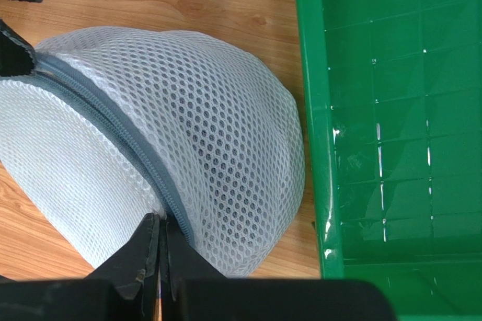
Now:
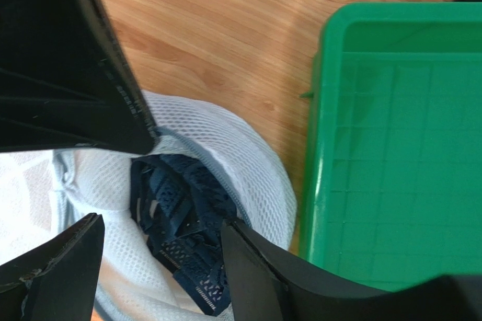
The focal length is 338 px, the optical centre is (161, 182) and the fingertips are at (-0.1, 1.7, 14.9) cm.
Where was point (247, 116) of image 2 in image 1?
[234, 38]
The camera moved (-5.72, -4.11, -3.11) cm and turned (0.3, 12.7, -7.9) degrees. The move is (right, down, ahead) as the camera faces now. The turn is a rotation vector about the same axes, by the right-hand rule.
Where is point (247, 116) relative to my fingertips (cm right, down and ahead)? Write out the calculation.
Same point in image 1: (234, 38)
Lens distortion: small
With the camera's turn undone = (234, 38) rotated by (-0.3, -12.7, 7.9) degrees = (176, 50)
Parallax in x = 176 - 247 = -71 px
Pixels from centre = 176 - 161 = 15 px
Depth = (focal length * move right - pixels from centre * move ahead) / parallax = (338 * (-5.72) - 15 * (-3.11)) / (-71) = (-1933.36 - (-46.65)) / (-71) = -1886.71 / (-71) = 26.6 cm
Right of the camera = (x - centre x) * depth / focal length = (247 - 161) * 26.6 / 338 = 6.8 cm
Down from the camera = (y - centre y) * depth / focal length = (116 - 182) * 26.6 / 338 = -5.2 cm
Offset = (right, down, depth) - fingertips = (6.8, -5.2, 26.6) - (-0.1, 1.7, 14.9) = (6.9, -6.9, 11.7) cm
Is that point where the fingertips would close? no
